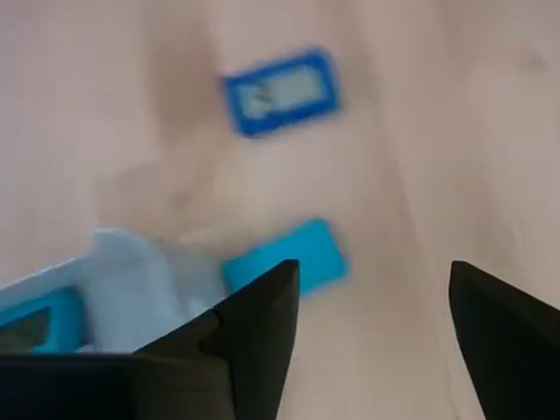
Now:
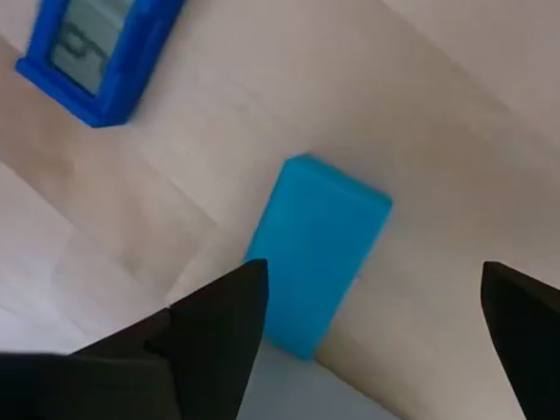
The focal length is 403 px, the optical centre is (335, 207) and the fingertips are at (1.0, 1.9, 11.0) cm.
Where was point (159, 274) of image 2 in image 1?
[190, 218]
